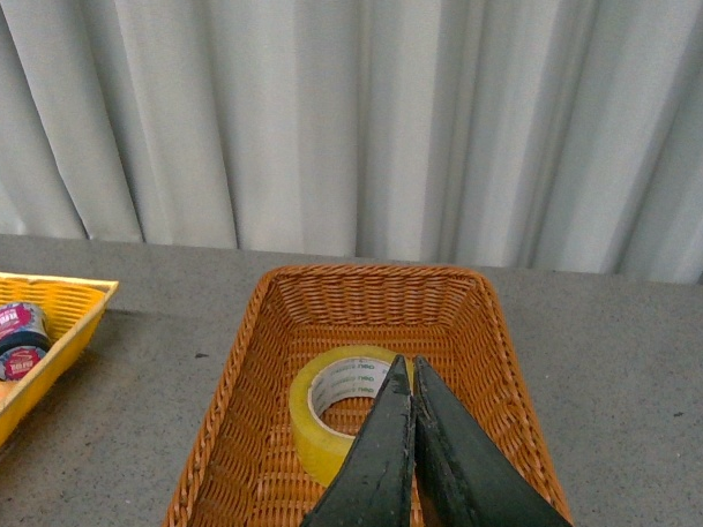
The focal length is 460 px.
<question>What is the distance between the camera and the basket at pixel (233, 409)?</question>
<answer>36.2 cm or so.</answer>
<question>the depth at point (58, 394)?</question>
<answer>44.8 cm from the camera.</answer>
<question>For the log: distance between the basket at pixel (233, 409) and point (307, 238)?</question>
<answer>approx 31.9 cm</answer>
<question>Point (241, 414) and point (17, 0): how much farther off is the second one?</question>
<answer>12.0 cm more distance.</answer>
